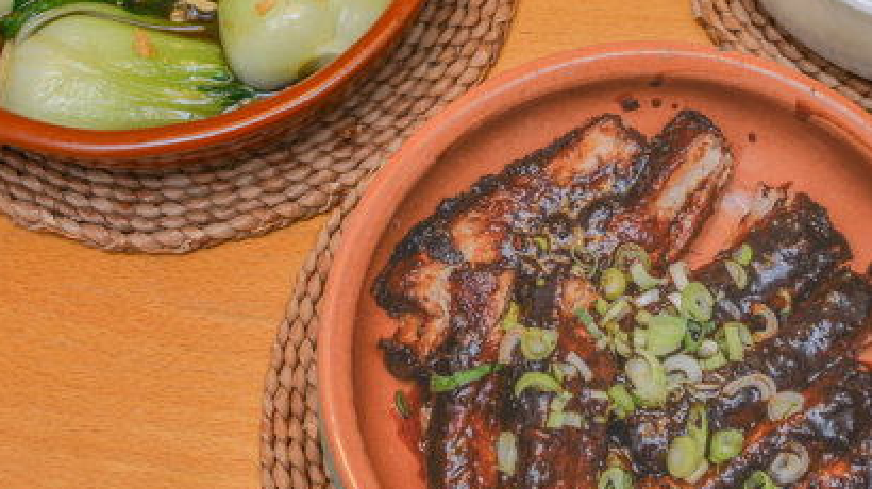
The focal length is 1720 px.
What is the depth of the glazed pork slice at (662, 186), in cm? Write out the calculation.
Opposite edges: (710, 119), (608, 265)
True size ≈ 6.2 cm
Size in the image = √((710 - 608)² + (265 - 119)²) = 178 px
Depth = focal length · true size / size in the image = 1720 · 6.2 / 178 = 59.9 cm
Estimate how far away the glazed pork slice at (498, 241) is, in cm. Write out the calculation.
Opposite edges: (382, 342), (621, 121)
True size ≈ 11.2 cm
Size in the image = √((621 - 382)² + (342 - 121)²) = 326 px
Depth = focal length · true size / size in the image = 1720 · 11.2 / 326 = 59.1 cm
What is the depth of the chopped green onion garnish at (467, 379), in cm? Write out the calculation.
Opposite edges: (430, 386), (496, 370)
True size ≈ 2.3 cm
Size in the image = √((496 - 430)² + (386 - 370)²) = 68 px
Depth = focal length · true size / size in the image = 1720 · 2.3 / 68 = 58.2 cm
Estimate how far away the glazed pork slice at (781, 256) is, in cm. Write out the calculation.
Opposite edges: (715, 313), (828, 214)
True size ≈ 5.2 cm
Size in the image = √((828 - 715)² + (313 - 214)²) = 150 px
Depth = focal length · true size / size in the image = 1720 · 5.2 / 150 = 59.6 cm
